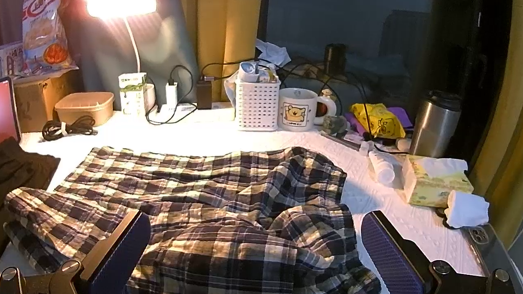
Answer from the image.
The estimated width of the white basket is 0.094 meters.
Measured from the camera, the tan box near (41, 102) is 0.447 meters away.
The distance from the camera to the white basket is 0.544 meters.
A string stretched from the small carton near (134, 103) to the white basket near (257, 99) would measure 0.303 meters.
